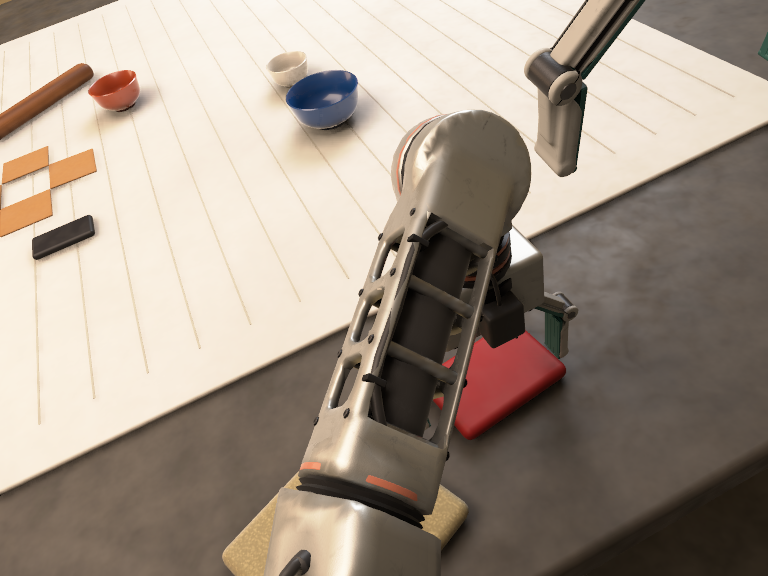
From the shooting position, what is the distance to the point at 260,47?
1337 mm

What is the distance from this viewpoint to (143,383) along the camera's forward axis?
0.747 metres

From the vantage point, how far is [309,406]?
2.244ft

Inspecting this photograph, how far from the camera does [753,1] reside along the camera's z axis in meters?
1.065

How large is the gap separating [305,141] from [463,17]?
1.492 ft

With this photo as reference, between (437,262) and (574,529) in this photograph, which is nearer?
(437,262)

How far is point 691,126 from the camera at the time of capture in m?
0.861

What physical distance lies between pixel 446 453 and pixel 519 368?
324 millimetres

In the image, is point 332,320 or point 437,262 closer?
point 437,262

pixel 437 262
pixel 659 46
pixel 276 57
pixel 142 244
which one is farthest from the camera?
pixel 276 57

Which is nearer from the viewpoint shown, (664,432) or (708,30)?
(664,432)

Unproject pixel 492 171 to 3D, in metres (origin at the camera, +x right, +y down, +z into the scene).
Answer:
(0.071, -0.076, 0.403)

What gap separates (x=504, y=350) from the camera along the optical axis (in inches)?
25.95

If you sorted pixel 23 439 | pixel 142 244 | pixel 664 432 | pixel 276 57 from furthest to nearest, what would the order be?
pixel 276 57, pixel 142 244, pixel 23 439, pixel 664 432

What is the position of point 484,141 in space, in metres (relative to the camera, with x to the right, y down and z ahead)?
(0.065, -0.095, 0.400)

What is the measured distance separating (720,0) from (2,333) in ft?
4.203

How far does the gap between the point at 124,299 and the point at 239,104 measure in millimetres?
493

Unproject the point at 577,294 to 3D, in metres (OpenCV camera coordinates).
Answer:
(0.223, 0.007, 0.713)

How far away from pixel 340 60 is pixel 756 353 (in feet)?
2.993

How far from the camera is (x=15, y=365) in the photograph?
2.674 ft

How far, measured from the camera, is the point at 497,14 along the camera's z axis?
1212 mm

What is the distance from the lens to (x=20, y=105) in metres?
1.303

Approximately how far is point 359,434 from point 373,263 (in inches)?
4.99
